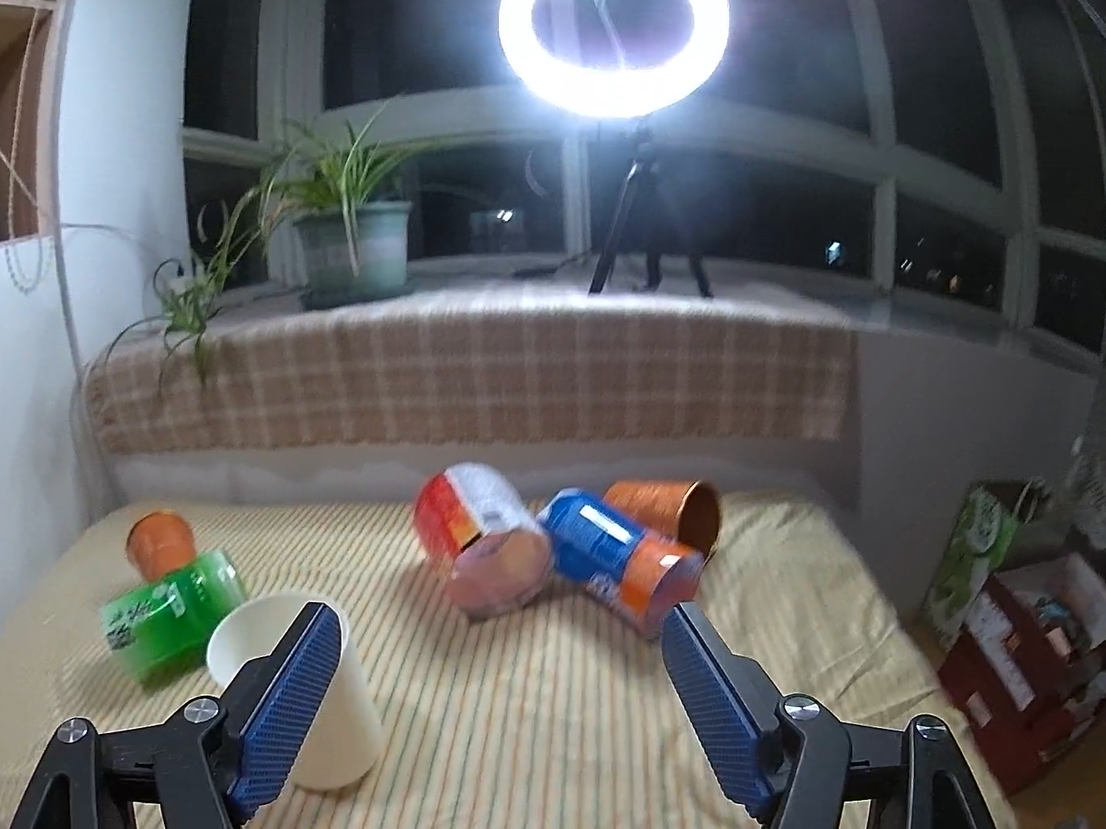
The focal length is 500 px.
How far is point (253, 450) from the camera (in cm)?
51.7
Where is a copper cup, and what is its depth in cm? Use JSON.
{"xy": [673, 508], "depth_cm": 34.4}
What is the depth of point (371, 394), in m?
0.47
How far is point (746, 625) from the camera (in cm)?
31.0
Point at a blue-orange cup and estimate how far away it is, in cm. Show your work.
Location: (617, 561)
Opposite edges: (590, 593), (639, 523)
Size in pixels = sqrt((639 - 590)^2 + (593 - 523)^2) = 85 px
True size: about 5.9 cm
Distance from the camera = focal length * true size / size in pixels = 500 * 5.9 / 85 = 34.7 cm
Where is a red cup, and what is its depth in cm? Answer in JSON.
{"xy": [483, 549], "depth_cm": 31.7}
